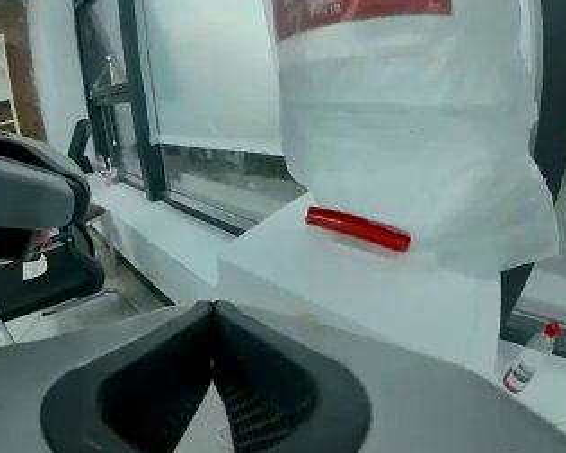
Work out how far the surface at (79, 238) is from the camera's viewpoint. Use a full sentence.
The camera is separated from the surface at (79, 238) by 33.6 in.
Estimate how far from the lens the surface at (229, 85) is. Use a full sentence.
The camera sees the surface at (229, 85) at a depth of 38.8 in.
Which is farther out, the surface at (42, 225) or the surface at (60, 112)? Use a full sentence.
Between the surface at (42, 225) and the surface at (60, 112), the more distant from the lens is the surface at (60, 112).
